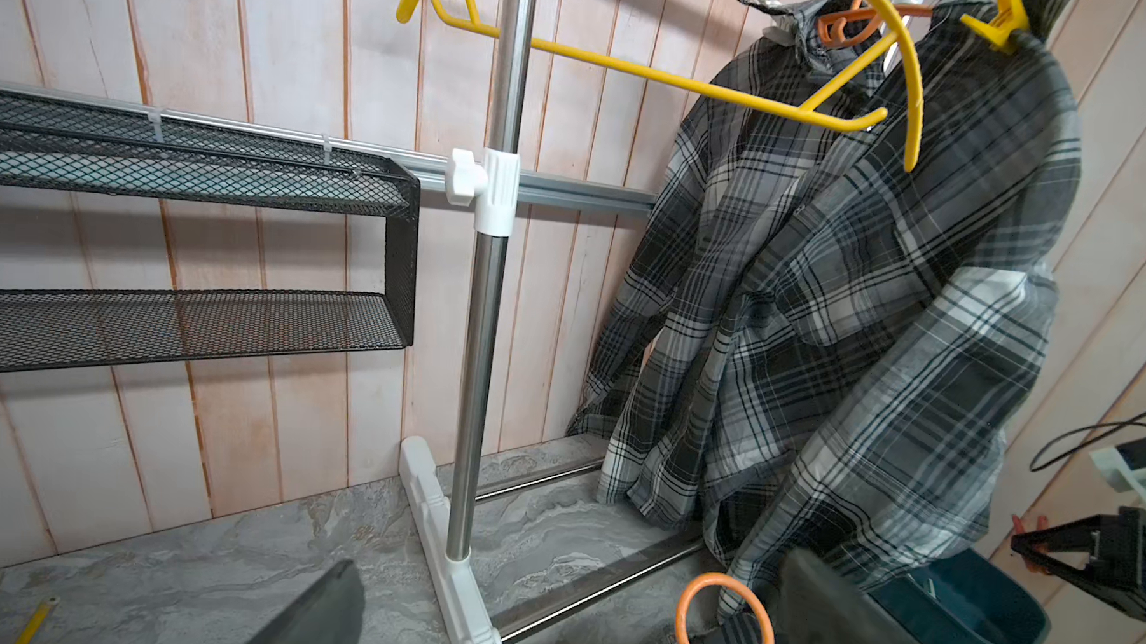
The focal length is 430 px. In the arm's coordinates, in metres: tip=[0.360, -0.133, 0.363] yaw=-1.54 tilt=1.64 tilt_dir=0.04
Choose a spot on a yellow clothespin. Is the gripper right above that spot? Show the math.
Yellow clothespin: at (1001, 25)
Where the gripper would land: below the picture
Offset right in the picture ≈ 0.236 m
Offset up in the picture ≈ 0.243 m
Picture right, in the arm's axes = (cos(yaw), sin(yaw)) = (cos(-1.54), sin(-1.54)) = (0.031, -1.000)
Picture up, in the arm's axes = (-sin(yaw), cos(yaw)) = (1.000, 0.031)
Move = offset right × picture right + offset up × picture up = 0.236 × (0.031, -1.000) + 0.243 × (1.000, 0.031) = (0.250, -0.228) m
Target = tip + move = (0.360, -0.133) + (0.250, -0.228) = (0.610, -0.361) m
Length of the move = √(0.250² + (-0.228)²) = 0.338 m
Lined up (within 0.02 m)? 0.338 ≥ 0.02, so no
